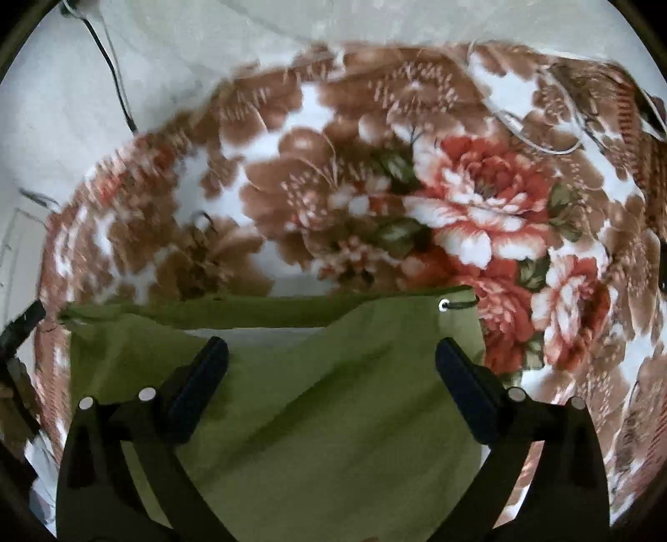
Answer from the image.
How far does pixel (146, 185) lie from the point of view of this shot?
35.1 centimeters
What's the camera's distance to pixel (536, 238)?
20.6 centimeters
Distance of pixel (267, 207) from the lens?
27.3 centimeters
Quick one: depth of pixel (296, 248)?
26.6 centimeters
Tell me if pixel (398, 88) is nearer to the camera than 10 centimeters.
Nope
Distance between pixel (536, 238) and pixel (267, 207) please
29.5 centimeters
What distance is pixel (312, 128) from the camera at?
27.5 centimeters
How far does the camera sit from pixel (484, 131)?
22.7 centimeters
